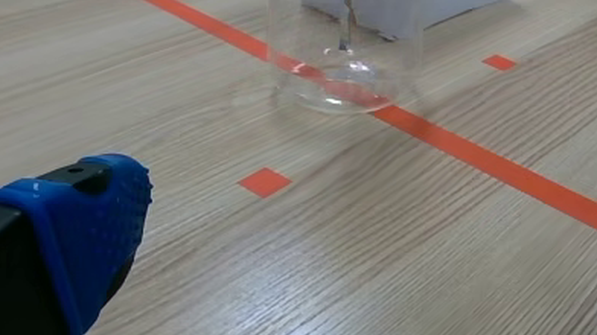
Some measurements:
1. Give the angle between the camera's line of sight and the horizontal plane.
35°
